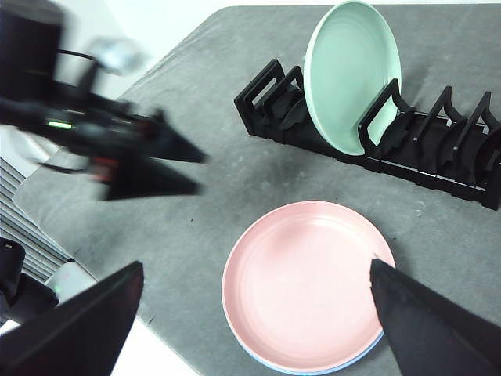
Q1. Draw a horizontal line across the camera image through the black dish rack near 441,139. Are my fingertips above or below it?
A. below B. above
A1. A.

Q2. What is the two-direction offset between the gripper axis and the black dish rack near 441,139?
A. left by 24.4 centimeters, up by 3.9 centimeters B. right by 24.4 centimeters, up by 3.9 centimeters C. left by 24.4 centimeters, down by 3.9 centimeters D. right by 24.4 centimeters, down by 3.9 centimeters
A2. D.

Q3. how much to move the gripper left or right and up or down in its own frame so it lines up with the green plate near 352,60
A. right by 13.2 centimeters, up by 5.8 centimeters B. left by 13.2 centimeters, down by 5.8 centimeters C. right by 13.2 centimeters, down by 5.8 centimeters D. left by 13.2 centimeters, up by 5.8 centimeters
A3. A.

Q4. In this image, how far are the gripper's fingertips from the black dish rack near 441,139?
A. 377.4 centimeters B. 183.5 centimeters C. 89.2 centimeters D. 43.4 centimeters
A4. D.

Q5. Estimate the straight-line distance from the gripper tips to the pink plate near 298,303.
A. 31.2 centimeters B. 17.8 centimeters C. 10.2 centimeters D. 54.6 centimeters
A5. A.

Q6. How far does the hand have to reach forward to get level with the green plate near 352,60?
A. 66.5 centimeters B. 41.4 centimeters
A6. B.

